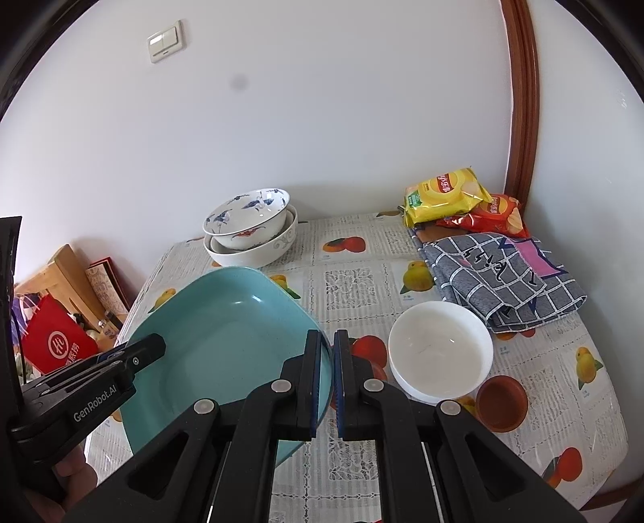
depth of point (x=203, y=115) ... 414 mm
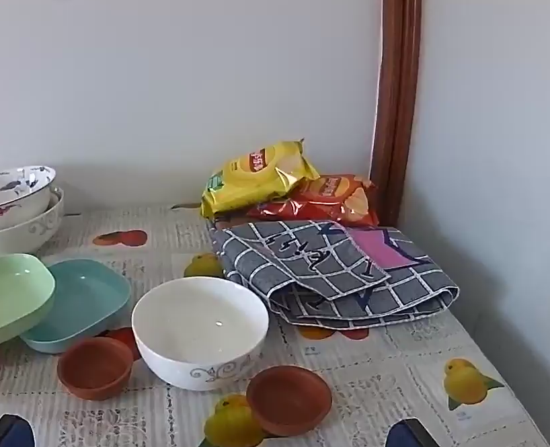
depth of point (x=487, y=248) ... 588 mm
